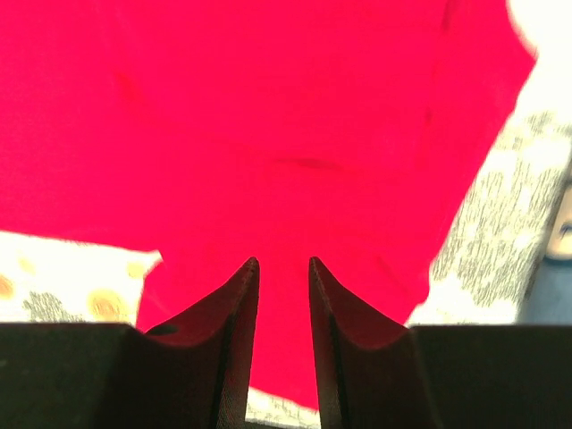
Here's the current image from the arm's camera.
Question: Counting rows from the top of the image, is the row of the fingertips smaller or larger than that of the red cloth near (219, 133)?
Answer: larger

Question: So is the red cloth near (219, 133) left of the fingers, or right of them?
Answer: left

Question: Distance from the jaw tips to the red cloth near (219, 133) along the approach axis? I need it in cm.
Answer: about 10.6 cm

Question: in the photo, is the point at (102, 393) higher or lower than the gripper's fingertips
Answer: lower

